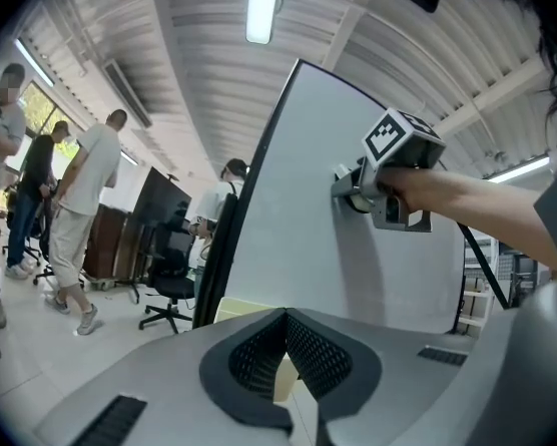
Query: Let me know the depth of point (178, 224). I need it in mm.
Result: It's about 1764 mm away.
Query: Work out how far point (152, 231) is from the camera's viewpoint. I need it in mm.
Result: It's roughly 1459 mm from the lens.
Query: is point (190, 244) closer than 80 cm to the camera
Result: nope
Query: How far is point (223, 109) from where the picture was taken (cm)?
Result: The camera is 185.6 cm from point (223, 109).
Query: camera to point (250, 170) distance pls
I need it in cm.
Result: Around 27.5 cm.
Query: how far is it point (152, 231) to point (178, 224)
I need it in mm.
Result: Approximately 349 mm.
